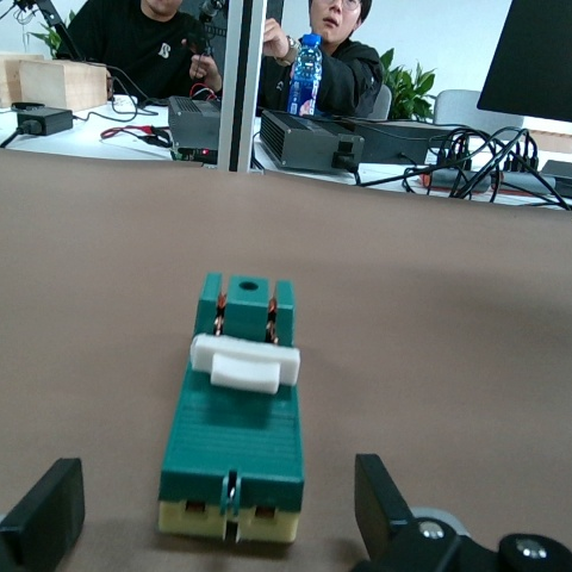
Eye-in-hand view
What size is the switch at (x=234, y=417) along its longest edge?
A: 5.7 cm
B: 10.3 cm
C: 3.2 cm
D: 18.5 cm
B
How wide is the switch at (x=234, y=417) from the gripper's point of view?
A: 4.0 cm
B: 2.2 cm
A
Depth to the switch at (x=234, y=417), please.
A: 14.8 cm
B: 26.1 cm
A
